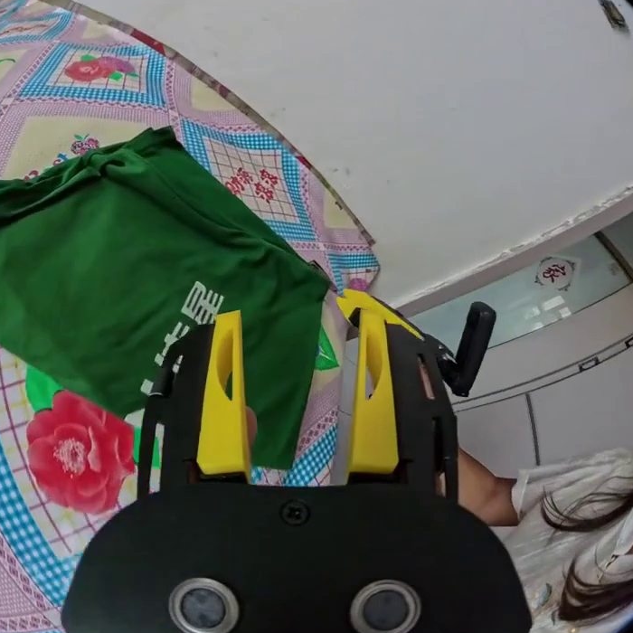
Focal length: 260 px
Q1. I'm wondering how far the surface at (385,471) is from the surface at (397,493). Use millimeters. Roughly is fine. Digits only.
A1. 12

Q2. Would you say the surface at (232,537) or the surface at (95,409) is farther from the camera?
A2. surface at (95,409)

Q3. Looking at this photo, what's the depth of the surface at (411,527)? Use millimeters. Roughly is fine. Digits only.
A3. 43

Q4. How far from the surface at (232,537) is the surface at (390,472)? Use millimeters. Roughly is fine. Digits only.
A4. 44

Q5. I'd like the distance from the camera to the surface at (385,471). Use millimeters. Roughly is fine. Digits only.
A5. 62

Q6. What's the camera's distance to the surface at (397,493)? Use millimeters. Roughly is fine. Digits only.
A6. 50

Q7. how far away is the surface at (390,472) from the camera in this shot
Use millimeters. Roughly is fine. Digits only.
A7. 62

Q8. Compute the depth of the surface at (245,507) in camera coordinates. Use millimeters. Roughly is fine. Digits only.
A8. 46

